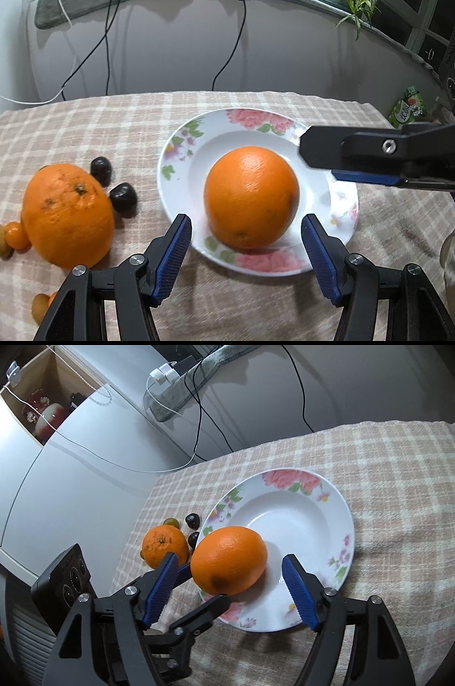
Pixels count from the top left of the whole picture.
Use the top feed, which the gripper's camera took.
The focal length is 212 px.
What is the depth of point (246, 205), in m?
0.11
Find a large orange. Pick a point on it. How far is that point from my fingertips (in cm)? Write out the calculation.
Where the fingertips would meet: at (246, 218), depth ≈ 13.1 cm
Large orange: at (251, 197), depth ≈ 11.1 cm
Ahead = object depth - fingertip depth = 11.1 - 13.1 = -2.0 cm
Right of the fingertips ≈ 0.3 cm
Down from the fingertips ≈ -1.6 cm
Total distance = √(ahead² + right² + down²) = √((-2.0)² + 0.3² + (-1.6)²) = 2.6 cm
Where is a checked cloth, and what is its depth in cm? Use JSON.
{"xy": [79, 127], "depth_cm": 20.3}
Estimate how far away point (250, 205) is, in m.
0.11
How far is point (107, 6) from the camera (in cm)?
25.8
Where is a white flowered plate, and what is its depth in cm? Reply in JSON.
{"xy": [195, 144], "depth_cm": 19.4}
